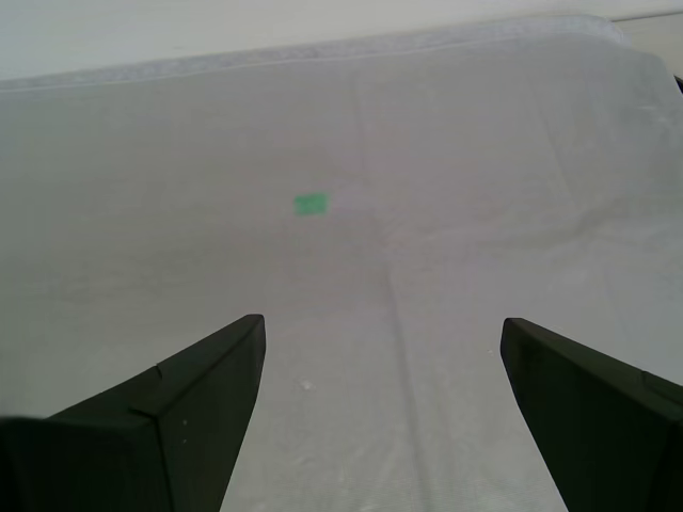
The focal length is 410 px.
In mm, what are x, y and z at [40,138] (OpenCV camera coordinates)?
(-292, -113, 379)

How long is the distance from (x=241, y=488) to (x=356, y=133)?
30.0cm

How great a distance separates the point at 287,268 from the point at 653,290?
28.9 cm

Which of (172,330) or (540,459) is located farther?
(172,330)

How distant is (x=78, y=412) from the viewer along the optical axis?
0.06 metres

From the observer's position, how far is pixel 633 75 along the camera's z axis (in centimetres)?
40.8

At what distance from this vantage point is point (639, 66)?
1.354 feet

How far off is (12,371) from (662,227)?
0.52m

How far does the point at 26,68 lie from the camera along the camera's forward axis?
0.40 meters

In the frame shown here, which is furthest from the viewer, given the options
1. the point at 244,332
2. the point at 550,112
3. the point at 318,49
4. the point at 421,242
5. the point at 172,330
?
the point at 318,49

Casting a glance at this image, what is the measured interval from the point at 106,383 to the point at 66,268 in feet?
0.34

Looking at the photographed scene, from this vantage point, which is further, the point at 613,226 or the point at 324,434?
the point at 613,226

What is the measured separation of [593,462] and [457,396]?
23.1 cm

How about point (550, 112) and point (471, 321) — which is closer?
point (471, 321)

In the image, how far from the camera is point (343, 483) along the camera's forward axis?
270 mm

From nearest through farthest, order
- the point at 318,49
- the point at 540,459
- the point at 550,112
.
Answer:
the point at 540,459
the point at 550,112
the point at 318,49

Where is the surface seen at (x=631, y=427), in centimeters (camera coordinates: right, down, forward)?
(4.4, 2.6, 6.4)

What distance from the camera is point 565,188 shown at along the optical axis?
356 mm

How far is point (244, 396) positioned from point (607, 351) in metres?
0.30

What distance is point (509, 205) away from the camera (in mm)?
350

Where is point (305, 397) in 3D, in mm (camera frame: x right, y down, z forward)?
(-32, 98, 291)

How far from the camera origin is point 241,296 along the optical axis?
0.32 m

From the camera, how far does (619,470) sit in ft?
0.22
